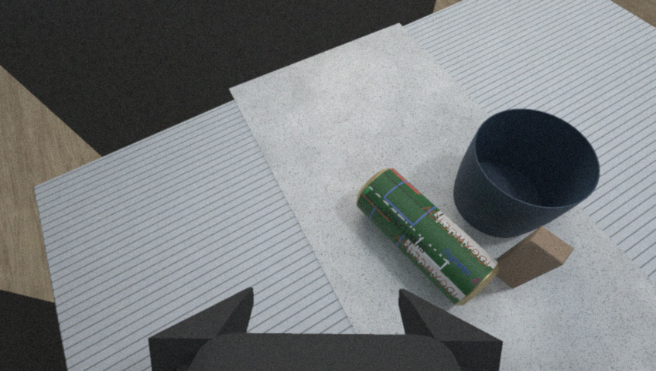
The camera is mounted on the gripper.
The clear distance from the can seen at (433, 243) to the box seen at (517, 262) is 5 mm.
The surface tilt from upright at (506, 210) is 1 degree.
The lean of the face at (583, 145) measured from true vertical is 0 degrees.
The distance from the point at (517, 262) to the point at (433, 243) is 70 mm.
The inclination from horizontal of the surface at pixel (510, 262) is 90 degrees.
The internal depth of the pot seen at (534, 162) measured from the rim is 81 mm.
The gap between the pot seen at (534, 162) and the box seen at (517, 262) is 15 mm.
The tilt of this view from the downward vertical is 29 degrees.
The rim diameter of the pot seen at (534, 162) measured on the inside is 99 mm.
